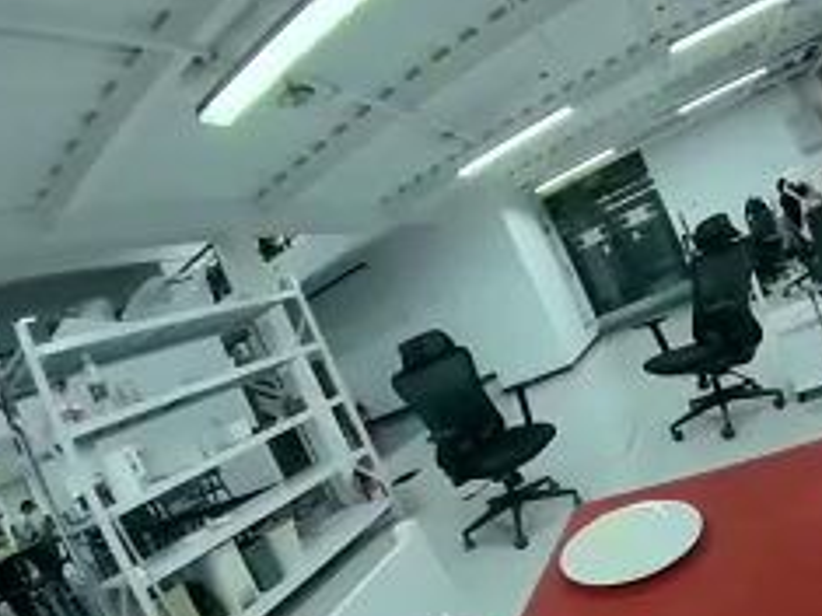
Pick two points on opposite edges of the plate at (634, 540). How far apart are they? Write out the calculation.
Actual span ≈ 15.2 cm
Opposite edges: (560, 569), (703, 521)
Apparent span = √((703 − 560)² + (569 − 521)²) = 151 px
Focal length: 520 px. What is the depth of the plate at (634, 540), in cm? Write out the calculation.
Depth = focal length × actual span ÷ apparent span = 520 × 15.2 ÷ 151 = 52.3 cm
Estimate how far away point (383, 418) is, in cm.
555.4
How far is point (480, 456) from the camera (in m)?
2.608
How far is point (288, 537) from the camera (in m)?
3.023
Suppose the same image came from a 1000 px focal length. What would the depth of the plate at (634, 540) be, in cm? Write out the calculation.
Depth = focal length × actual span ÷ apparent span = 1000 × 15.2 ÷ 151 = 100.7 cm
